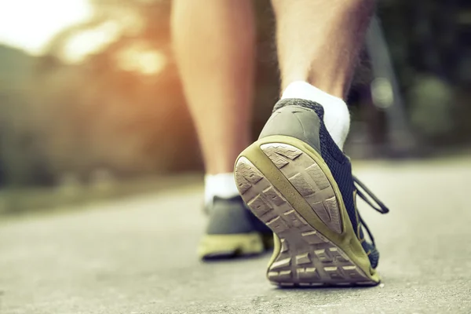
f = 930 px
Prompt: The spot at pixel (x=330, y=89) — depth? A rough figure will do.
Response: 97 centimetres or so.

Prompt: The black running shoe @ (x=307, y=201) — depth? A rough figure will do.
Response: 90 centimetres or so.

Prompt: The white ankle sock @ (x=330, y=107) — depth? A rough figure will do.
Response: 96 centimetres or so.

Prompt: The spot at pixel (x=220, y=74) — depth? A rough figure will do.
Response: 126 centimetres or so.

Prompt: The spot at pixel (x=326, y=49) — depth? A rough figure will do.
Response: 97 centimetres or so.

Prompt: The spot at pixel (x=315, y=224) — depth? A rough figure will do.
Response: 92 centimetres or so.

